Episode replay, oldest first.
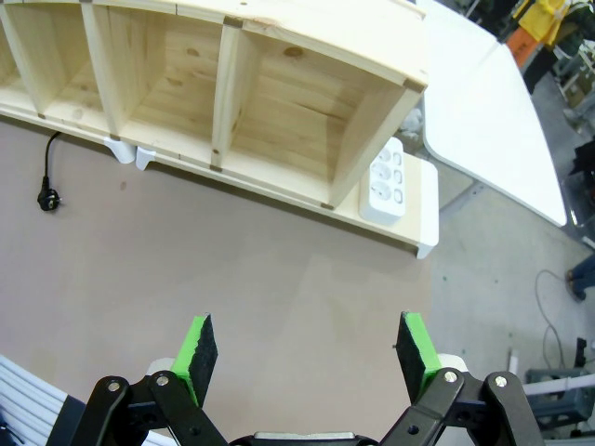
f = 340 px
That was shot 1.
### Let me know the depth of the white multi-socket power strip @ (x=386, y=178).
The white multi-socket power strip @ (x=386, y=178) sits about 56.6 cm away.

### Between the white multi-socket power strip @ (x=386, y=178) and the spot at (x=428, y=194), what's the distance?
Somewhere around 12.5 cm.

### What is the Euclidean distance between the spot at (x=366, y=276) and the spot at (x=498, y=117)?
Somewhere around 84.1 cm.

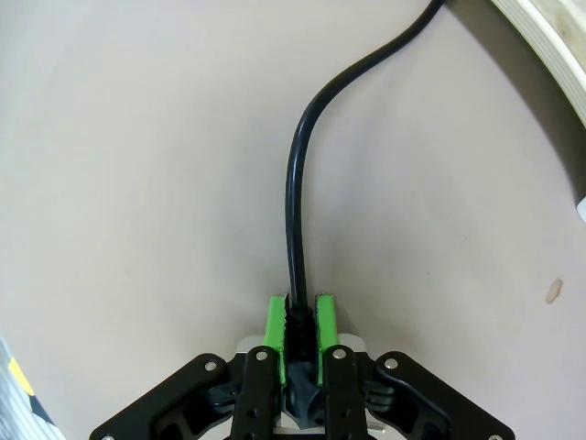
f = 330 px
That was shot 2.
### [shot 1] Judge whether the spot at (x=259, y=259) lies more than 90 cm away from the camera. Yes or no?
no

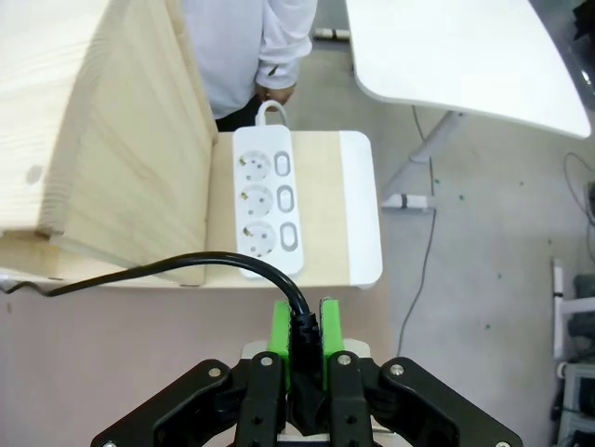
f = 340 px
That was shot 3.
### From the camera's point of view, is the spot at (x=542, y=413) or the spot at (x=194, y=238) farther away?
I think the spot at (x=542, y=413).

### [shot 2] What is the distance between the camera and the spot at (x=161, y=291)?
Roughly 16.9 cm from the viewpoint.

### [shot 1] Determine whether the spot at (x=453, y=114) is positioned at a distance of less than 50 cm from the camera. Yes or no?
no

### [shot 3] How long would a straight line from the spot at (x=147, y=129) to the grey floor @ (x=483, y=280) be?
~151.0 cm

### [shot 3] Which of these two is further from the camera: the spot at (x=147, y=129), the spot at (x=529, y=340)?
I think the spot at (x=529, y=340).

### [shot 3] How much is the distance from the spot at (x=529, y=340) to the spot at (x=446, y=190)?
Roughly 84.5 cm.

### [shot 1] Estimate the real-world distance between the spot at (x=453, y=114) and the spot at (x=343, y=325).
They're about 72.2 cm apart.

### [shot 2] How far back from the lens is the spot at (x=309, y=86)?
15.9 cm from the camera.

